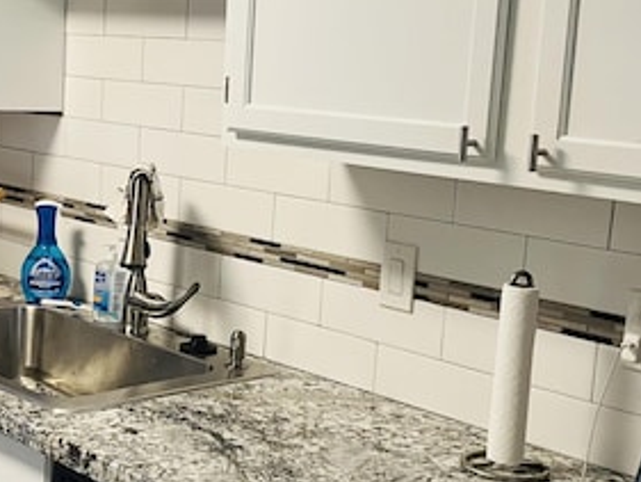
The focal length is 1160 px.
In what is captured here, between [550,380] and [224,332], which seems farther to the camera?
[224,332]

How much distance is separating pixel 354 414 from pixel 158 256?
797 millimetres

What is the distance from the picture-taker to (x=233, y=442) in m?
1.91

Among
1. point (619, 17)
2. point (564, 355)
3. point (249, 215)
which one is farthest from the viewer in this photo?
point (249, 215)

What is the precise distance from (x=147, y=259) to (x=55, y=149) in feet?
1.87

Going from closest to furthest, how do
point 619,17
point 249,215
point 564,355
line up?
1. point 619,17
2. point 564,355
3. point 249,215

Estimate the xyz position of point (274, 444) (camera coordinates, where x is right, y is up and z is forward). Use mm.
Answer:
(-76, -337, 1922)

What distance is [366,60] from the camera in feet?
5.98

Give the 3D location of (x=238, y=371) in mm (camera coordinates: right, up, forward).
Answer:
(-167, -265, 2352)

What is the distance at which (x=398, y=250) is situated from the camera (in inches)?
88.1

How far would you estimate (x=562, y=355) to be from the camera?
1.99 meters

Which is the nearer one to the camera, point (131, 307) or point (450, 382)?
point (450, 382)

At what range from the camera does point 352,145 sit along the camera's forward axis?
1868 mm

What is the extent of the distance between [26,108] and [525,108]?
162 cm

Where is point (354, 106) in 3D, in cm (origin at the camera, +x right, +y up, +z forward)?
(5, 21, 185)

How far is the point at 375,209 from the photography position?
2.28 m

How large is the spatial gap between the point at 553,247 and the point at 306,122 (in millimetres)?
470

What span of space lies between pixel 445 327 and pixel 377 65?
0.57m

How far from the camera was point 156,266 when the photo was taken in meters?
2.74

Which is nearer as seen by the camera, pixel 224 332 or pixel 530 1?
pixel 530 1

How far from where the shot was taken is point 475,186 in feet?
6.93

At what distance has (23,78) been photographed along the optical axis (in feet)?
9.40

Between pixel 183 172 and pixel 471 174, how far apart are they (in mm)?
1079
